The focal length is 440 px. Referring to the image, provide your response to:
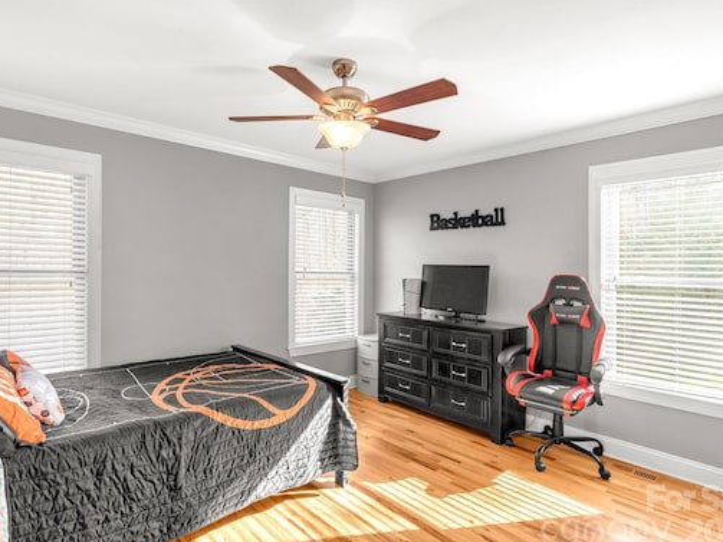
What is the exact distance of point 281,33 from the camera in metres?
2.09

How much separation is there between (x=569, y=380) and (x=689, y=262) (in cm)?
117

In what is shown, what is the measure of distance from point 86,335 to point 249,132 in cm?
207

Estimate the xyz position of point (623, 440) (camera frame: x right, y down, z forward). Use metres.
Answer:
(1.99, 1.30, 3.52)

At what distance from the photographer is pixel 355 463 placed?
2.87 metres

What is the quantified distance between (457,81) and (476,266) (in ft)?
6.56

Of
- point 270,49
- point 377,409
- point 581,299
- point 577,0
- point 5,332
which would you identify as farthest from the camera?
point 377,409

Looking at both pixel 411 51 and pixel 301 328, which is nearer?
pixel 411 51

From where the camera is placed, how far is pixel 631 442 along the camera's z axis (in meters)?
3.47

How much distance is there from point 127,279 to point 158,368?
30.6 inches

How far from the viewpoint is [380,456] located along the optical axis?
3.35m

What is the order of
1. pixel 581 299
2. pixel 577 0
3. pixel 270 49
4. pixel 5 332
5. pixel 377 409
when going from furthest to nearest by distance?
pixel 377 409 → pixel 581 299 → pixel 5 332 → pixel 270 49 → pixel 577 0

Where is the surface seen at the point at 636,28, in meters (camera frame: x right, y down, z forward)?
(1.29, -1.15, 2.13)

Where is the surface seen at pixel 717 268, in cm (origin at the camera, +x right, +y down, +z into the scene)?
(240, -2, 312)

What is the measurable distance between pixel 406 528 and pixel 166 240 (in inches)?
109

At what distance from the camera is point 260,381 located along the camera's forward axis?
293 centimetres

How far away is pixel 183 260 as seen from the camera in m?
3.72

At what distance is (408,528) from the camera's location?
2.45 metres

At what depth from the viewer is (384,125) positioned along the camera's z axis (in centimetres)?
248

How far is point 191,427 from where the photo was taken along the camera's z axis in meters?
2.26

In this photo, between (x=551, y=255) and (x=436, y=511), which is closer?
(x=436, y=511)

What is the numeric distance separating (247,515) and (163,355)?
1650 millimetres

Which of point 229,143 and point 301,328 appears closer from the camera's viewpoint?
point 229,143
